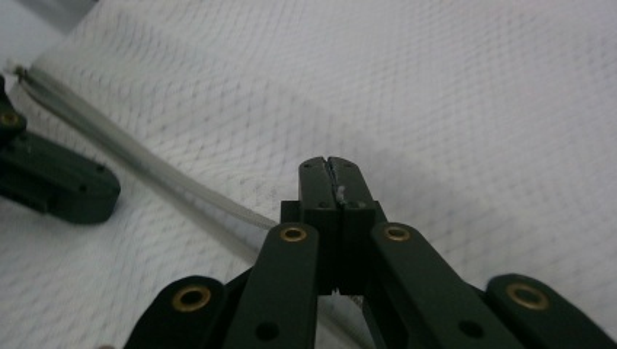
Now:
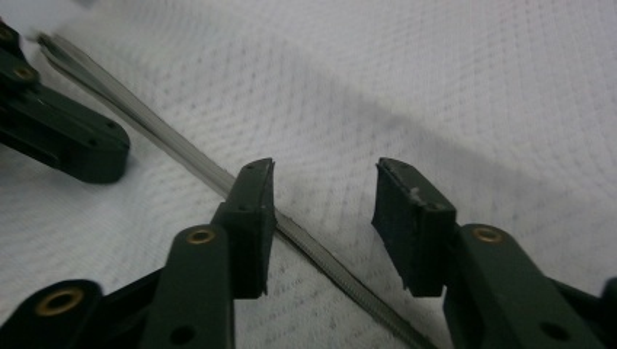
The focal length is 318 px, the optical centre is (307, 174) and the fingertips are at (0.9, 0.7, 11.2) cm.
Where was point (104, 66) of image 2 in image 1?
[85, 98]
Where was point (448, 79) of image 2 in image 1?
[432, 107]
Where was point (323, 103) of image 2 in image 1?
[308, 133]
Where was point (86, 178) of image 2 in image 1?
[73, 219]
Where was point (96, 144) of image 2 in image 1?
[86, 190]
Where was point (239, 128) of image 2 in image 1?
[224, 156]
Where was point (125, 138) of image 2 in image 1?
[116, 182]
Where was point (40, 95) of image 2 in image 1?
[27, 142]
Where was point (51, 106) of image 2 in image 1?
[40, 154]
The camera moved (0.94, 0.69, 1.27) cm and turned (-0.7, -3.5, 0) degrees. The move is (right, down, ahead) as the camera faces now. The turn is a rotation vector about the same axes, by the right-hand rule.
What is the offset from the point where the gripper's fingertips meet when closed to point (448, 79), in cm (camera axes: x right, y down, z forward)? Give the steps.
In image 1: (432, 107)
Lens distortion: small
Without the rotation = (432, 107) rotated by (0.7, 3.5, 0) degrees = (455, 101)
Parallax in y = 101 - 79 = 22 px
Pixels from centre = 101 - 174 = -73 px
Depth = (focal length * move down - pixels from centre * move ahead) / parallax = (318 * 0.69 - (-73) * 1.27) / 22 = (219.42 - (-92.71)) / 22 = 312.13 / 22 = 14.2 cm
Right of the camera = (x - centre x) * depth / focal length = (448 - 307) * 14.2 / 318 = 6.3 cm
Down from the camera = (y - centre y) * depth / focal length = (79 - 174) * 14.2 / 318 = -4.2 cm
From the fingertips = (right, down, depth) - fingertips = (6.3, -4.2, 14.2) - (0.9, 0.7, 11.2) = (5.4, -4.9, 3.0) cm
If I closed now, would that point be between the fingertips? no
